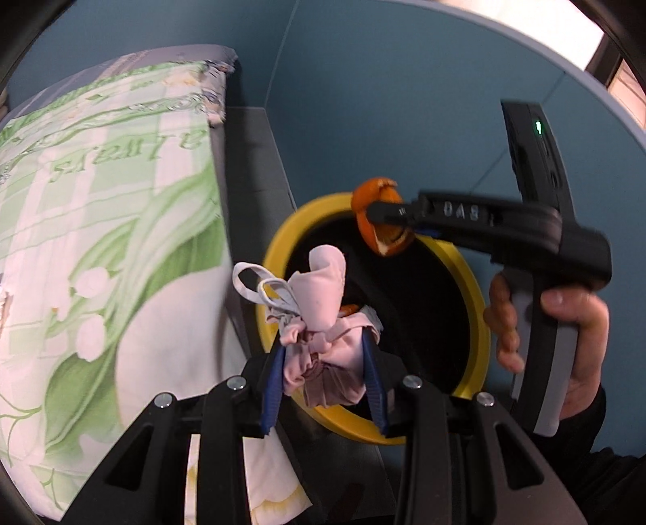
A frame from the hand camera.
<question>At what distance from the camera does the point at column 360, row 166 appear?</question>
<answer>57.2 cm.</answer>
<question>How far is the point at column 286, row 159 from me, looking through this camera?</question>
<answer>105.6 cm.</answer>
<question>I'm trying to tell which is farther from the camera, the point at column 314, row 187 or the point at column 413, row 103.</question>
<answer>The point at column 314, row 187.</answer>
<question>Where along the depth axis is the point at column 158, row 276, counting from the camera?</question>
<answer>23.0 cm.</answer>
